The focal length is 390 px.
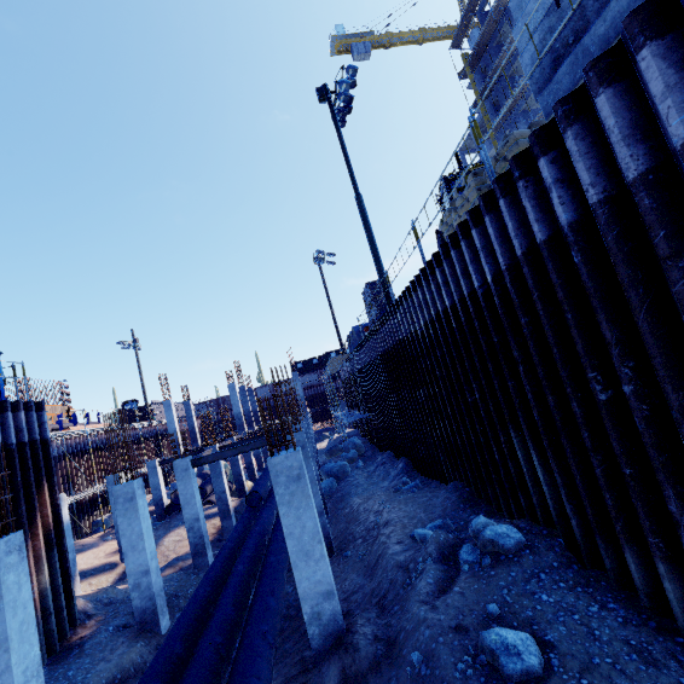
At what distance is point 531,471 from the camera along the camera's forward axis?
22.6ft

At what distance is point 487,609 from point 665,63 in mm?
6563

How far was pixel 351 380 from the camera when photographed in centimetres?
2923

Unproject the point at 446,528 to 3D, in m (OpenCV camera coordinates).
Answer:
(2.40, 4.23, 8.81)

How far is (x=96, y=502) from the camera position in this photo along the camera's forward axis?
28.8 metres

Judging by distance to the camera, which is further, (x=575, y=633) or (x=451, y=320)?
(x=451, y=320)

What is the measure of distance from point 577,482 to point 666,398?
234 centimetres

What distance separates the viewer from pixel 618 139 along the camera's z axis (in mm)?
3526

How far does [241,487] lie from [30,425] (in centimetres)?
1542

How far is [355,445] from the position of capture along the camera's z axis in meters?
25.6

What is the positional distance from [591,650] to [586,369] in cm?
331

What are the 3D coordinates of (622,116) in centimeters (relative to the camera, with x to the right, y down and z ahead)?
(266, -213, 347)

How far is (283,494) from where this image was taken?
23.1ft

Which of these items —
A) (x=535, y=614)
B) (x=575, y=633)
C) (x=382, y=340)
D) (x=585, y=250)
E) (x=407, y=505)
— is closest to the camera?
(x=585, y=250)

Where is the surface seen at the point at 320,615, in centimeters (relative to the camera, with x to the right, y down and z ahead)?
(-34, 469, 680)

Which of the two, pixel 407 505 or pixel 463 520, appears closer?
pixel 463 520

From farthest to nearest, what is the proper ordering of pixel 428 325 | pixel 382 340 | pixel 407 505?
pixel 382 340
pixel 407 505
pixel 428 325

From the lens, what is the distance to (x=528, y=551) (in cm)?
627

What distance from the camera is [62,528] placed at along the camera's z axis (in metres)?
12.6

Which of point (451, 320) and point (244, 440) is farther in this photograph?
point (244, 440)

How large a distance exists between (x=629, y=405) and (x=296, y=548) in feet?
18.5

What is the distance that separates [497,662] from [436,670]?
83 cm

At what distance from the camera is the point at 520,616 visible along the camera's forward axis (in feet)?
17.3
